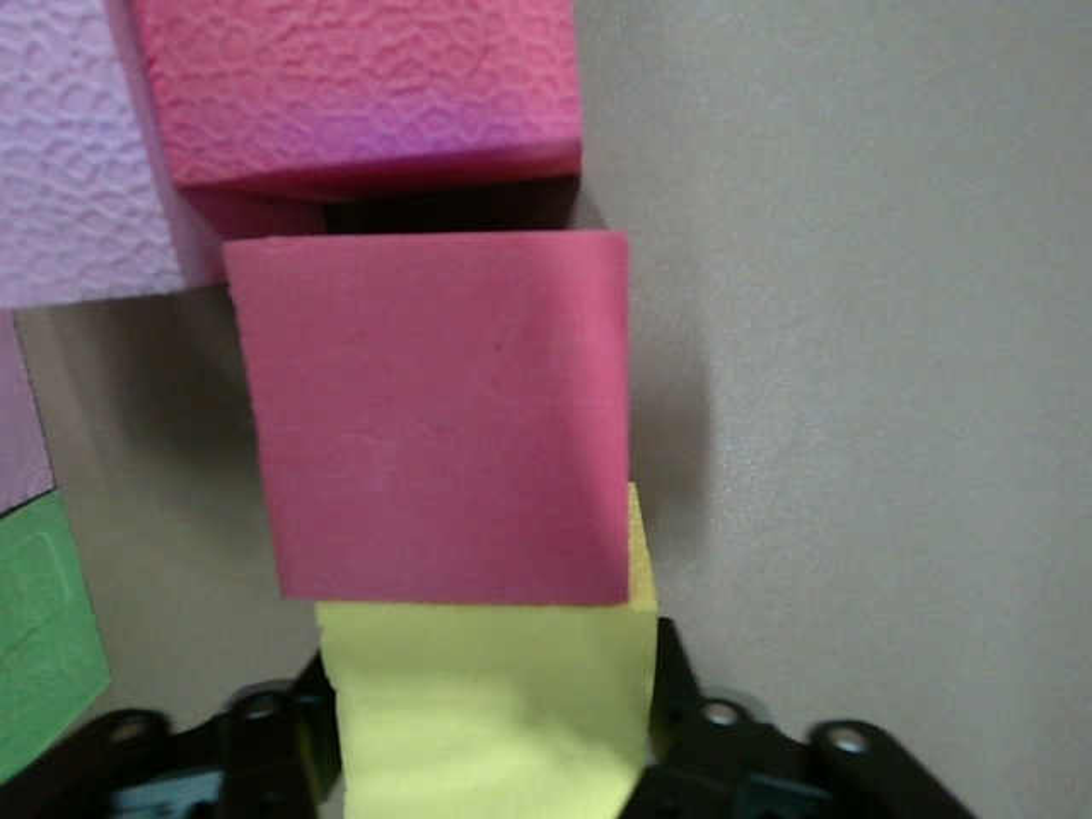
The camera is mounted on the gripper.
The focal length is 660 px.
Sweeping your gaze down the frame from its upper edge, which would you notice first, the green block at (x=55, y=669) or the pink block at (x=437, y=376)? the pink block
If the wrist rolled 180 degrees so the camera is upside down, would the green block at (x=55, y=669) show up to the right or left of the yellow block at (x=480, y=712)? right
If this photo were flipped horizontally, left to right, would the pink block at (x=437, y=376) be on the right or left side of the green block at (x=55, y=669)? left
